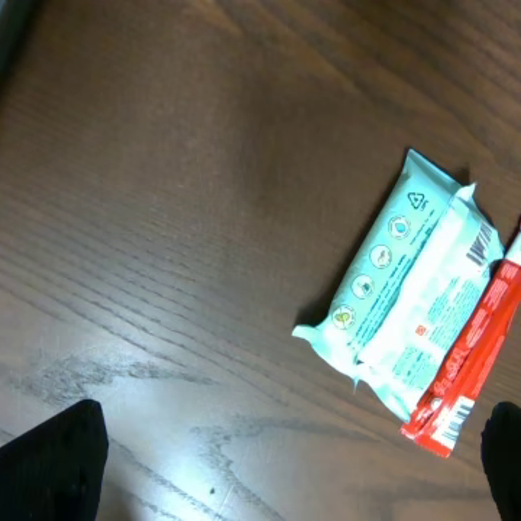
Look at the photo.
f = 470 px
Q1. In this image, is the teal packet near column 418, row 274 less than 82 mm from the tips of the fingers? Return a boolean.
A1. false

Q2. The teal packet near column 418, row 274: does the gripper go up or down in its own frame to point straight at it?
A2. down

